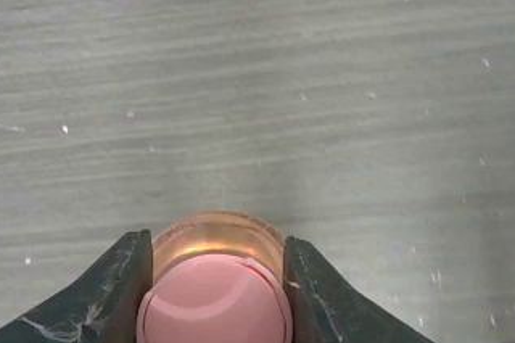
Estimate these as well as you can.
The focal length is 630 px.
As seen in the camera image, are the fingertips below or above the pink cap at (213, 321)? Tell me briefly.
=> The fingertips appear above the pink cap at (213, 321) in the camera image.
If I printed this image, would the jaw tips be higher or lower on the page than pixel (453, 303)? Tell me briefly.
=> The jaw tips are higher in the image.
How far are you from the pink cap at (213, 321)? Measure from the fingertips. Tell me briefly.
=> About 34 mm from the pink cap at (213, 321).
